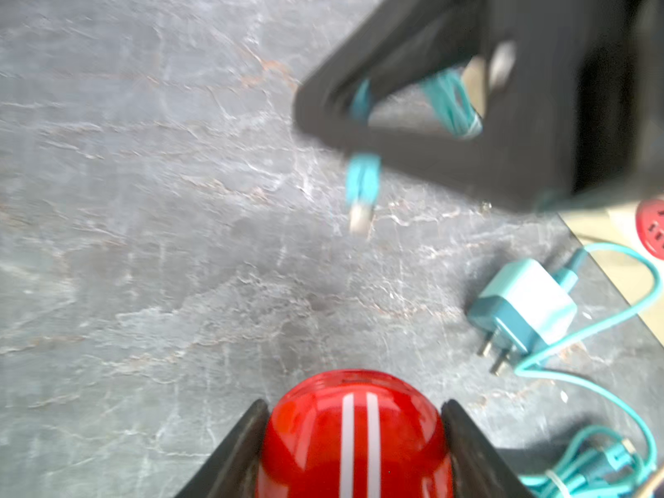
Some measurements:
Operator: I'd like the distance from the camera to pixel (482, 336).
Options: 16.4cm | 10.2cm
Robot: 16.4cm
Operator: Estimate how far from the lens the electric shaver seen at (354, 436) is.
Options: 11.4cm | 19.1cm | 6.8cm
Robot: 6.8cm
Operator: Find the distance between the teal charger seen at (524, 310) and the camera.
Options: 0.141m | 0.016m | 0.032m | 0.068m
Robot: 0.141m
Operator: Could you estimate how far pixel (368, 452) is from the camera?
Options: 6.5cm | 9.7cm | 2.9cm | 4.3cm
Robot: 6.5cm
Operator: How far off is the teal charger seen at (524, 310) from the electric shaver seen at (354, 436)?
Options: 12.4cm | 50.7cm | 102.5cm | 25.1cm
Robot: 12.4cm
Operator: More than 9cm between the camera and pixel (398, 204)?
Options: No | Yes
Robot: Yes
